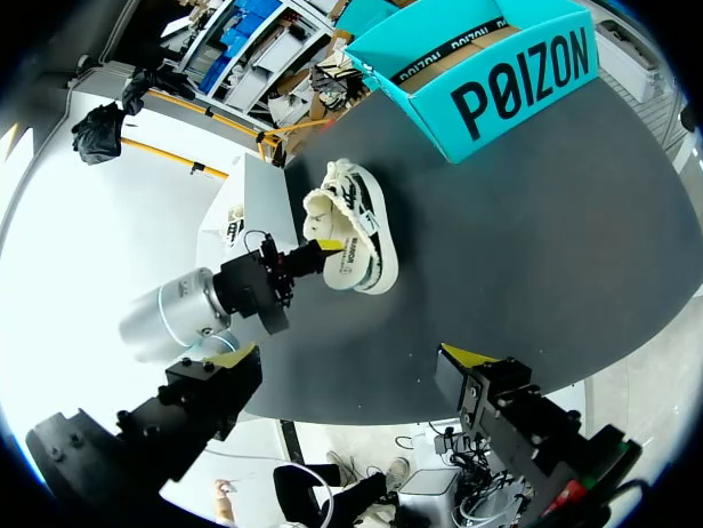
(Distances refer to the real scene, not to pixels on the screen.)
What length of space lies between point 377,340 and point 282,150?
2316mm

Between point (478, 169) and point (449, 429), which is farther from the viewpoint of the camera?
point (449, 429)

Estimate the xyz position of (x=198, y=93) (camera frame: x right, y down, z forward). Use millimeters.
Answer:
(-1406, -1573, 1440)

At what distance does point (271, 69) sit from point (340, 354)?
7.458 ft

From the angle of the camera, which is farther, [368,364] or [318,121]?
[318,121]

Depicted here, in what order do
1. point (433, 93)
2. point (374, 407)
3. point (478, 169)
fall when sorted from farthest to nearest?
point (374, 407) > point (478, 169) > point (433, 93)

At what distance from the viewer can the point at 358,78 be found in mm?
1353

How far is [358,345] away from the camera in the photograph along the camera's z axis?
388 mm

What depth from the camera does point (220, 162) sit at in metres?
1.89

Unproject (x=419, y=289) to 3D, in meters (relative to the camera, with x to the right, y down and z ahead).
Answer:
(0.099, 0.037, 0.339)

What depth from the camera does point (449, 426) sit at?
2.538 ft

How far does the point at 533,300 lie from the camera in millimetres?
232

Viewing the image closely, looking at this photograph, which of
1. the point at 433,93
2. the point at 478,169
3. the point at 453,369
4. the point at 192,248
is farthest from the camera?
the point at 192,248

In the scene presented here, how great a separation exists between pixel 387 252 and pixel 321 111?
204.6 centimetres

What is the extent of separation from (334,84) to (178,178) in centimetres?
140.8

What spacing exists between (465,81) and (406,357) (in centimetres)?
37.6

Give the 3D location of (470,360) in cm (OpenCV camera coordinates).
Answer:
(4.7, 3.8, 8.0)

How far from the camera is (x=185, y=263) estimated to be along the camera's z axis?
1396 mm

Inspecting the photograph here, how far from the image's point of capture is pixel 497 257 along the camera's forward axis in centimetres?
27.3

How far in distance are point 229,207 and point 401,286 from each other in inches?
23.78

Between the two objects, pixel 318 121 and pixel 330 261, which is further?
pixel 318 121

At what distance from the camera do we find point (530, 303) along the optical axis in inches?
9.21

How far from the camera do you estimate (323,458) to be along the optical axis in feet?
4.39
